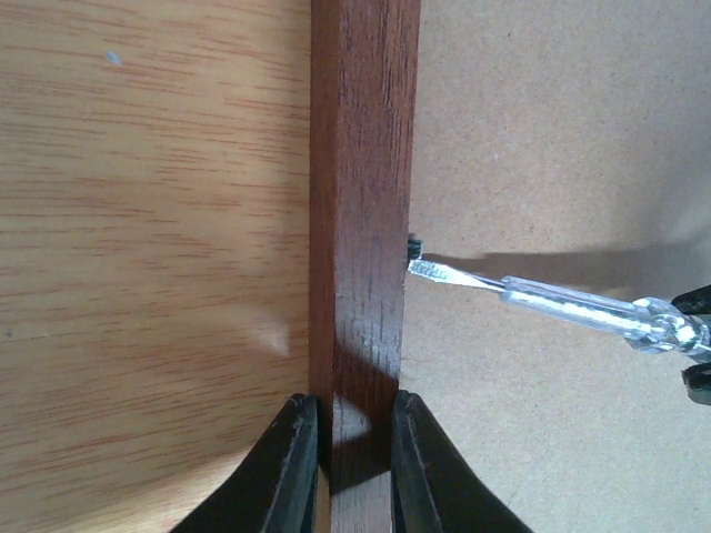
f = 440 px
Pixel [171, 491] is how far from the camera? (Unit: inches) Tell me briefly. From the lens, pixel [171, 491] is about 3.6 in away.
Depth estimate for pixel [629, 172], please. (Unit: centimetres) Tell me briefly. From the viewpoint of this photo, pixel [629, 172] is 11.9 cm away.
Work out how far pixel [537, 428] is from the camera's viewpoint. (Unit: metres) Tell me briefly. In camera coordinates, pixel [537, 428] has a depth of 0.125 m.
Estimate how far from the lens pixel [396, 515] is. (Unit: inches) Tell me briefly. The distance between the lens and pixel [396, 515] is 3.4 in.
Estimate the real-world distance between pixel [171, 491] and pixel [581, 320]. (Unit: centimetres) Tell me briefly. The straight-line distance between pixel [171, 491] and pixel [581, 320] is 10.1 cm.
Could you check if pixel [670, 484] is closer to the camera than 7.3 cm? no
